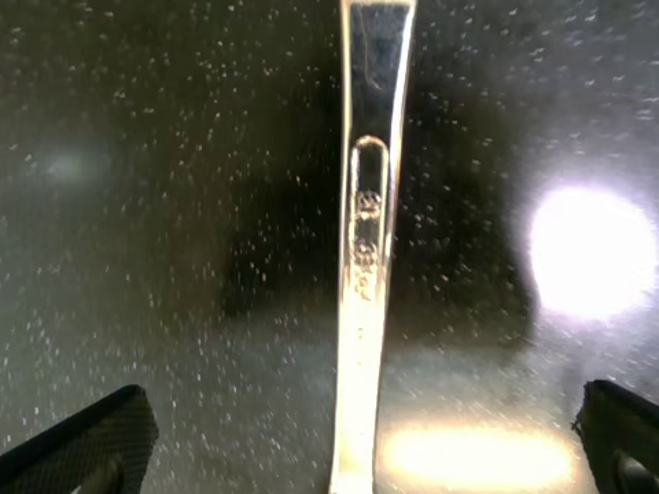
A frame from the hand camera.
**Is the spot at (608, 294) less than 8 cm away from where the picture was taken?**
no

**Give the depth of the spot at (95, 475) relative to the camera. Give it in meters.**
0.087 m

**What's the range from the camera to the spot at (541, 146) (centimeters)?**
10.1 cm

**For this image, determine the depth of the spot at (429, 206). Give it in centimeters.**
10.7 cm

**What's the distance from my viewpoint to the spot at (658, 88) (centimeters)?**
9.5 cm

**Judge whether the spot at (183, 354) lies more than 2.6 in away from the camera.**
yes

